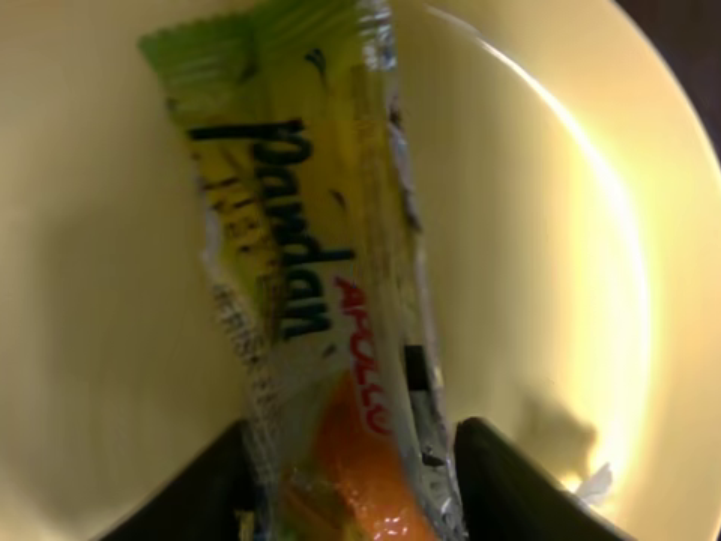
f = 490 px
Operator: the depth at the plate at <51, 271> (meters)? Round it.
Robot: 0.09 m
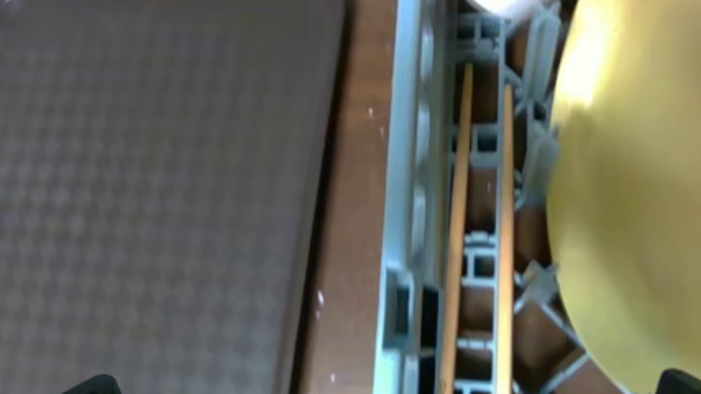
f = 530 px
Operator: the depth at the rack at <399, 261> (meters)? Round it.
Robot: 0.20 m
